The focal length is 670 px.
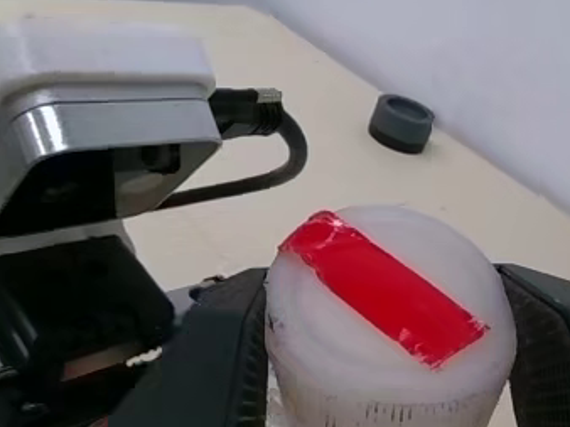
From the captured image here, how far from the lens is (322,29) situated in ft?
2.908

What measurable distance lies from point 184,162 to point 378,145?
544mm

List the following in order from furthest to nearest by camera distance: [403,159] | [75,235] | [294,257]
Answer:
[403,159], [75,235], [294,257]

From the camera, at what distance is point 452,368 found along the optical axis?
8.0cm

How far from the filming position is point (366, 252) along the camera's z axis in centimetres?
9.1

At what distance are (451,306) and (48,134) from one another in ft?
0.252

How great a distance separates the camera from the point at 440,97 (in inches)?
30.62

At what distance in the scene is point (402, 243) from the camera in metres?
0.093

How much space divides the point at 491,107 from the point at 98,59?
670mm

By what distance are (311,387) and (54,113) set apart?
0.232 feet

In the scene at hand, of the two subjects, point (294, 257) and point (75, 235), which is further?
point (75, 235)

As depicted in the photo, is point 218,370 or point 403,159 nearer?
point 218,370

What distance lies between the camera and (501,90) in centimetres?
72.5

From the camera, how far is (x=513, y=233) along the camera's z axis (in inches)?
23.62

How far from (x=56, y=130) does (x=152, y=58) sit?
2.6cm

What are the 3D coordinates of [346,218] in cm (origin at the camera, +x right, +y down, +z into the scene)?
(0.9, 0.1, 9.7)

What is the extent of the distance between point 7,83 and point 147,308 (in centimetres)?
6.7

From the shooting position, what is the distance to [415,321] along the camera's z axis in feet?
0.274

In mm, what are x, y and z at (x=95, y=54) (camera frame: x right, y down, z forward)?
(-36, -30, 128)

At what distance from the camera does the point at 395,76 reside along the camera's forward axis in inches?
32.18

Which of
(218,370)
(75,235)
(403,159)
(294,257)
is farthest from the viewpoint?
(403,159)

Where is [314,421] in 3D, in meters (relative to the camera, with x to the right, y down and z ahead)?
(0.004, 0.027, 0.086)
